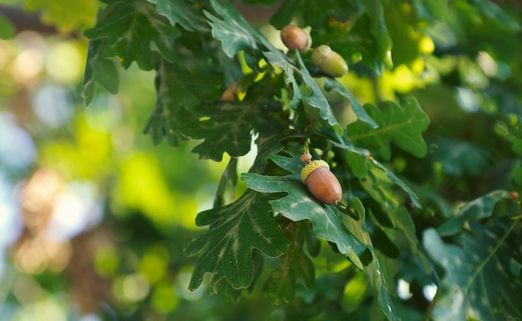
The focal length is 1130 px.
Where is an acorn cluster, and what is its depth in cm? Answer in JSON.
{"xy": [318, 52], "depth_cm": 60.6}
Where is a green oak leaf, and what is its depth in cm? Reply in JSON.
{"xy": [306, 207], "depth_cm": 53.3}
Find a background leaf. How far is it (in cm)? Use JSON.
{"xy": [393, 128], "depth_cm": 62.0}
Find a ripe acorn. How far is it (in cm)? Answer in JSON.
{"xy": [321, 181], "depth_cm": 54.1}
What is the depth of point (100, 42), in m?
0.633
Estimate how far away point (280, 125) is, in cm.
59.8
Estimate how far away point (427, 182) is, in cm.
80.3
